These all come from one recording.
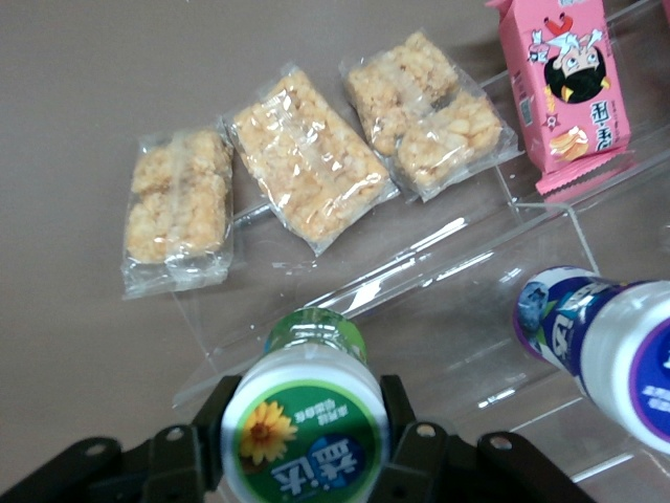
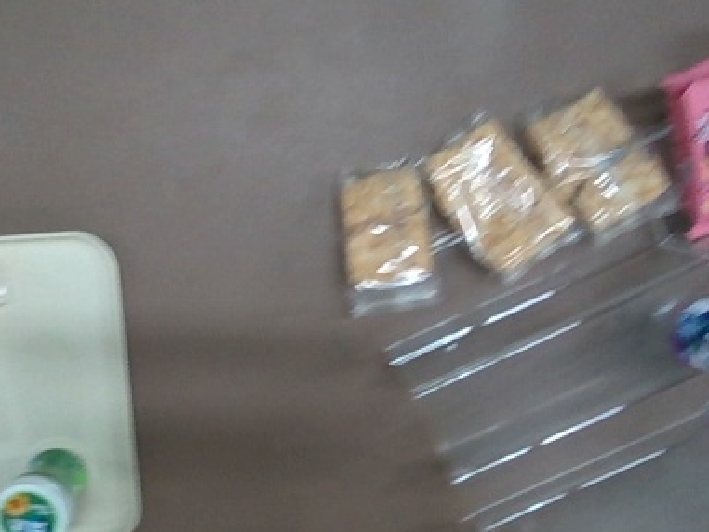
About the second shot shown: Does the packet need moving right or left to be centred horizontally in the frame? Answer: left
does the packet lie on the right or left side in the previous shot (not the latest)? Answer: left
